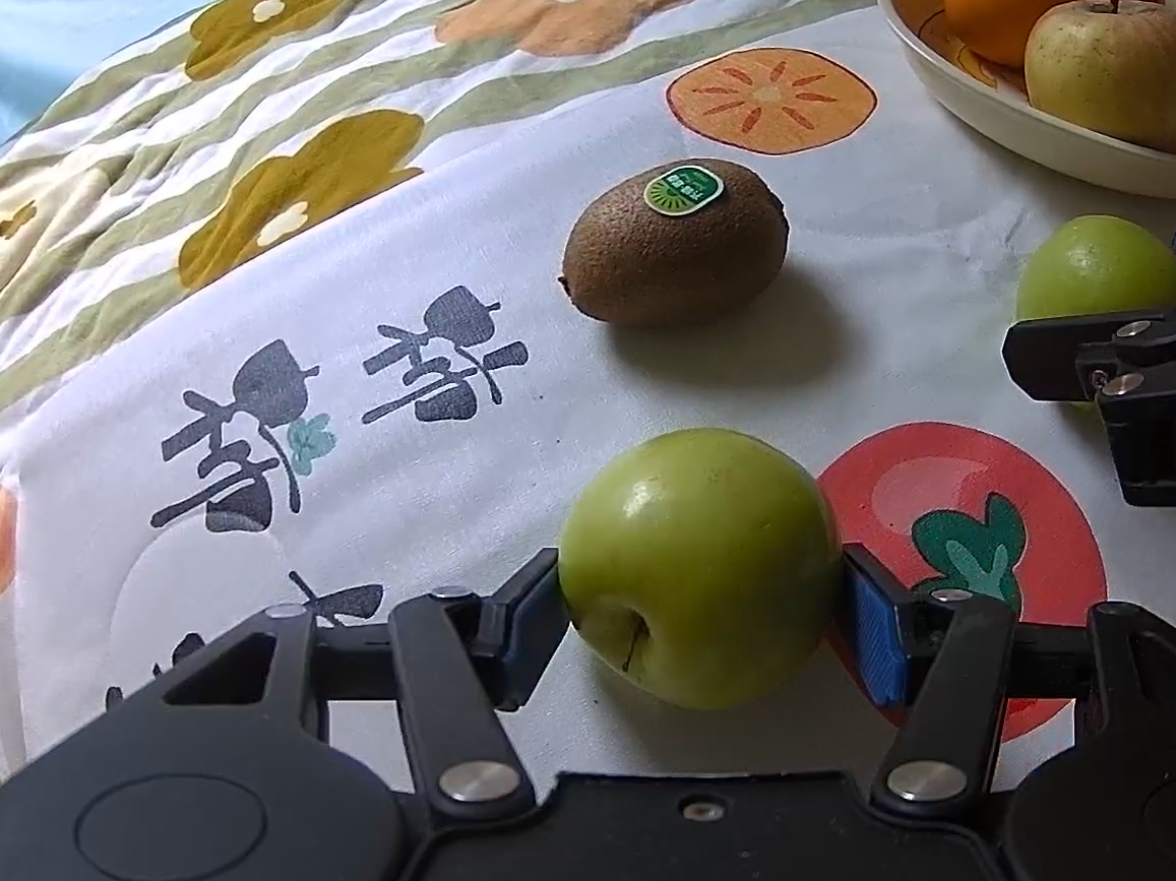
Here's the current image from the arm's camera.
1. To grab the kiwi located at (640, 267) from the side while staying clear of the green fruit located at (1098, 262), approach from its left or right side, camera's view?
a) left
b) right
a)
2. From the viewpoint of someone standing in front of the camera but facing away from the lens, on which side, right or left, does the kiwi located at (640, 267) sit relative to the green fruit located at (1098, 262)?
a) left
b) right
a)
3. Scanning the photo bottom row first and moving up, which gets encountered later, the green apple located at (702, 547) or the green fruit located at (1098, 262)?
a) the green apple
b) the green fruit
b)
